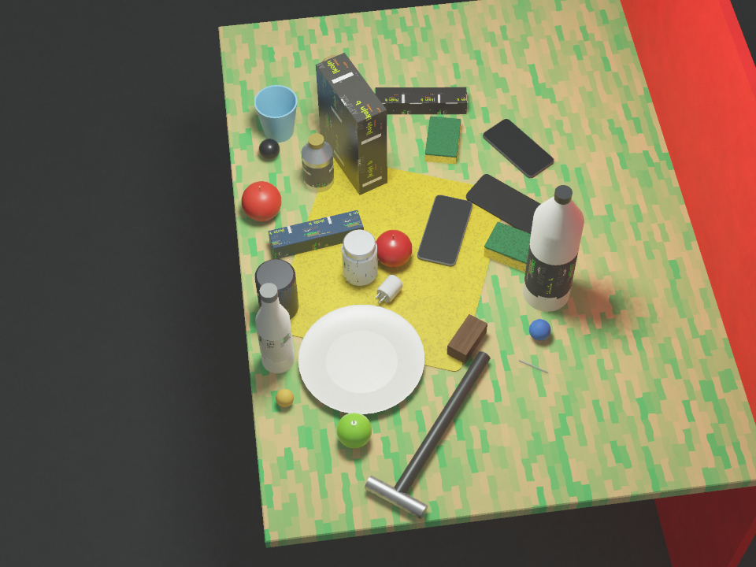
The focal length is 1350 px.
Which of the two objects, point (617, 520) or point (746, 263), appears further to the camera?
point (617, 520)

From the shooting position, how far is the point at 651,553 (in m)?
3.084

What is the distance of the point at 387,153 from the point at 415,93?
8.68 inches

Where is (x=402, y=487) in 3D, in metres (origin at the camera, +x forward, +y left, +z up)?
(2.298, -0.041, -0.347)

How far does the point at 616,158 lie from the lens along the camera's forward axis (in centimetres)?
271.6

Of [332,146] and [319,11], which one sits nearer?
[332,146]

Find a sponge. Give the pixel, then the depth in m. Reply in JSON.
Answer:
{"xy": [442, 140], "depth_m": 2.710}

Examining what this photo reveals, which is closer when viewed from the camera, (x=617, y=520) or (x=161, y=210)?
(x=617, y=520)

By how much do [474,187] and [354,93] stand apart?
322 mm

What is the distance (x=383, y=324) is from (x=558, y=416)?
362mm

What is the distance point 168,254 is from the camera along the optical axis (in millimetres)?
3551

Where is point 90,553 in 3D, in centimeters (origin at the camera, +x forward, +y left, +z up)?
(309.6, 66.0, -61.9)

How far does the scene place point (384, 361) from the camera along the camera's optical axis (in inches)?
96.65

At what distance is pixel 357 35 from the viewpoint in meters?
2.908

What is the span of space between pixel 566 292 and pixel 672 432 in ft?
1.046

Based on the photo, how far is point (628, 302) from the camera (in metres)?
2.529

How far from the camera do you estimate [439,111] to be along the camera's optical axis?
277.5cm

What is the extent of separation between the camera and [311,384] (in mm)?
2418
